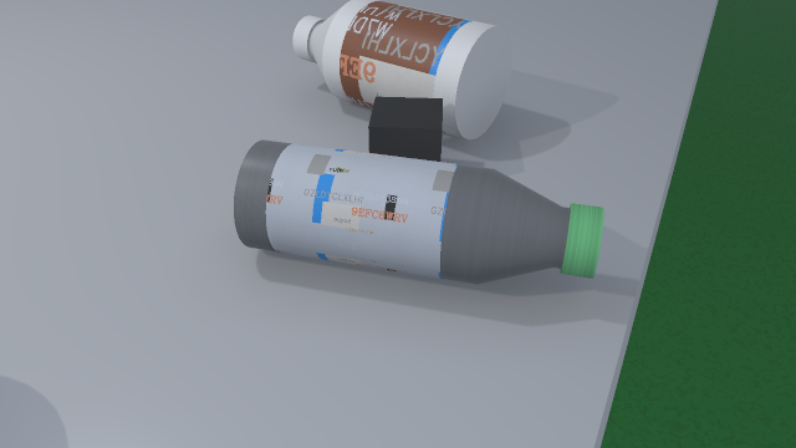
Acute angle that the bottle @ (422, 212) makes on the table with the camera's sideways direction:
15°
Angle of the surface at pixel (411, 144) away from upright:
0°
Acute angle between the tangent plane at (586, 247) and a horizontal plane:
64°
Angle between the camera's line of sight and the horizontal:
35°
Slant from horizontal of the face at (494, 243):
72°
